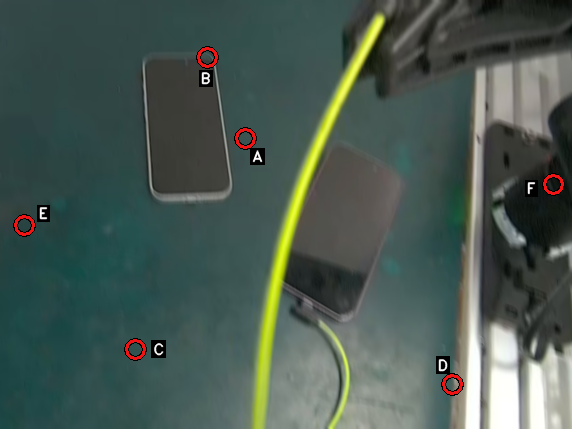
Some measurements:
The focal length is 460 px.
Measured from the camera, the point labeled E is 33.0 cm away.
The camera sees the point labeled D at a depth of 39.0 cm.
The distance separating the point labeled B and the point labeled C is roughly 27.8 cm.
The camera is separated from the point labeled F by 41.1 cm.
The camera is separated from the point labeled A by 43.1 cm.
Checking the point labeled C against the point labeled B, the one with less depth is the point labeled C.
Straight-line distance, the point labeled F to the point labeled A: 24.1 cm.
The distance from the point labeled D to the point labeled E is 34.9 cm.
